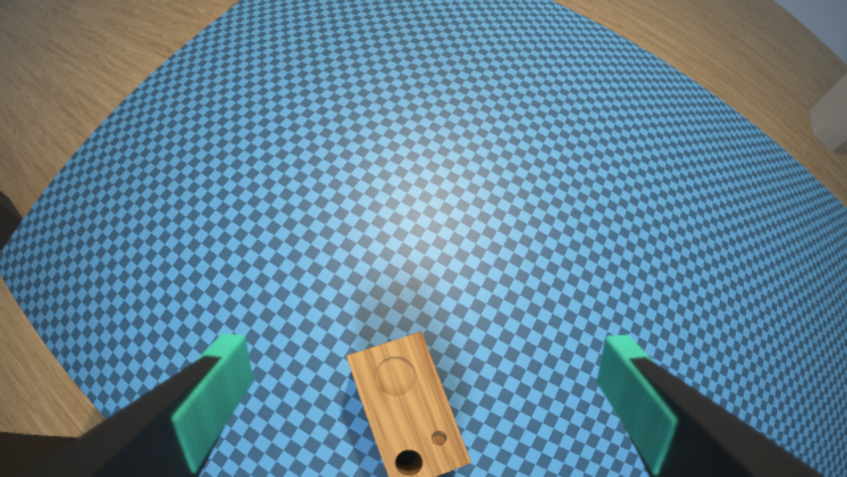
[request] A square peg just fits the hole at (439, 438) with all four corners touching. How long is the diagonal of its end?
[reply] 1.2 cm
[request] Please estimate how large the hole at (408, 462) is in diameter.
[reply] 2.1 cm
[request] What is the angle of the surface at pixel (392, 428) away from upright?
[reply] 90 deg
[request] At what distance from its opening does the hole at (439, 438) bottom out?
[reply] 0.6 cm
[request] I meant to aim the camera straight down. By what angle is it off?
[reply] 25 deg
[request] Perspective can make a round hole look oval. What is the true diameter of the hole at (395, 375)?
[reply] 3.1 cm
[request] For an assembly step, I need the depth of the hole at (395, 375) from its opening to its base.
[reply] 0.3 cm
